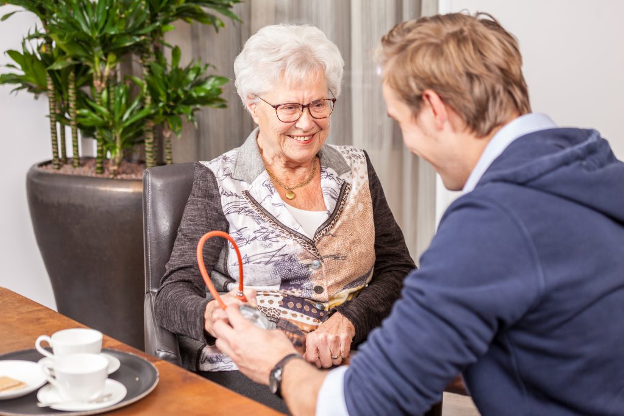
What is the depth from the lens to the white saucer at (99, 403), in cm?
106.2
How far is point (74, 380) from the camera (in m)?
1.042
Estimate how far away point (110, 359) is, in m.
1.172
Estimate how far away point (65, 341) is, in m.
1.110
